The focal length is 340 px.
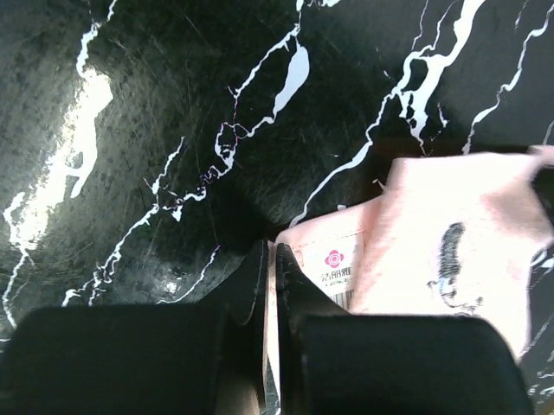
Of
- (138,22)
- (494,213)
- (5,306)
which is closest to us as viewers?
(138,22)

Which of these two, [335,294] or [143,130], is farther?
[335,294]

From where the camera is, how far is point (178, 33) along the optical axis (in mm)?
116

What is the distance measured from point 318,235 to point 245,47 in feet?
0.277

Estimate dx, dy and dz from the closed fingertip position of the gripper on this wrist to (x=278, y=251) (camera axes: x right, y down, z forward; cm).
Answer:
(0.2, -0.3, -1.4)

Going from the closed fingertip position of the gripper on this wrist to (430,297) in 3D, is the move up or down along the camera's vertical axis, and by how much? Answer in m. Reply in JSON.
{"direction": "down", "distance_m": 0.027}

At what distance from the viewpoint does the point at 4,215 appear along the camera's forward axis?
12.3cm

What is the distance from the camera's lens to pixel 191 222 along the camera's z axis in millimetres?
141

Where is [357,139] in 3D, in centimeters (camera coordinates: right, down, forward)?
(3.4, -3.1, 14.6)

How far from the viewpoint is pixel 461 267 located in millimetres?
178

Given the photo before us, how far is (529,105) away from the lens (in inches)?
6.33

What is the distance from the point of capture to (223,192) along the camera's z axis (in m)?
0.140

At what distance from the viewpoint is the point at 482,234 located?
0.175 meters

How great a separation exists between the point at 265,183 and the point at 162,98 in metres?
0.051

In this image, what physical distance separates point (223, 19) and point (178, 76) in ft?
0.084

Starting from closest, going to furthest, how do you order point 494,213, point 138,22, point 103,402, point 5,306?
point 103,402 < point 138,22 < point 5,306 < point 494,213

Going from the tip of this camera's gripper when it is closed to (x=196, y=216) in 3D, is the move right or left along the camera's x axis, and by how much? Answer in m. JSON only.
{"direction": "left", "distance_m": 0.032}

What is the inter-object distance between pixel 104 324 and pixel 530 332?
27.4cm

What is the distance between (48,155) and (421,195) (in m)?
0.155

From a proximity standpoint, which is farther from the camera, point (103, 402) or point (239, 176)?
point (239, 176)

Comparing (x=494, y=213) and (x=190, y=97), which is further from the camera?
(x=494, y=213)

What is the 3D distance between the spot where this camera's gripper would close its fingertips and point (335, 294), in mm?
40

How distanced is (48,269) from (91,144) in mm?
54

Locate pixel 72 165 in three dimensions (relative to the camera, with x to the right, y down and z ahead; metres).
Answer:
(-0.076, -0.017, 0.123)

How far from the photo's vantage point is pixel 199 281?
5.96 inches

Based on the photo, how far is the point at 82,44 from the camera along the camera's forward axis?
0.111m

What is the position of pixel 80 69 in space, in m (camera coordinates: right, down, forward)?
(-0.067, -0.048, 0.113)
